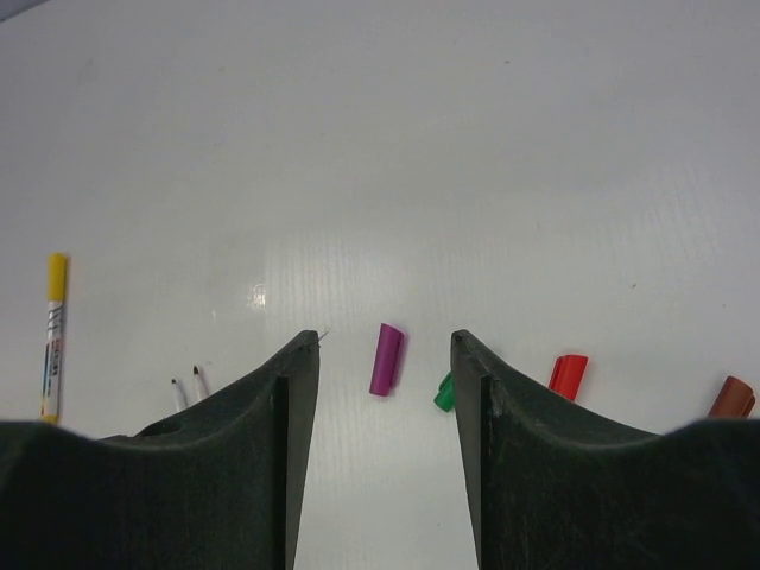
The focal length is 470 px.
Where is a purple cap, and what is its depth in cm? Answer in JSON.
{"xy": [386, 359], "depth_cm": 27.1}
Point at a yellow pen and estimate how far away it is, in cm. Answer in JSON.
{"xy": [52, 339], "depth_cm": 37.0}
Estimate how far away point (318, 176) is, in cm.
32.8
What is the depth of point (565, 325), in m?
0.250
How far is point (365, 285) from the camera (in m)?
0.296
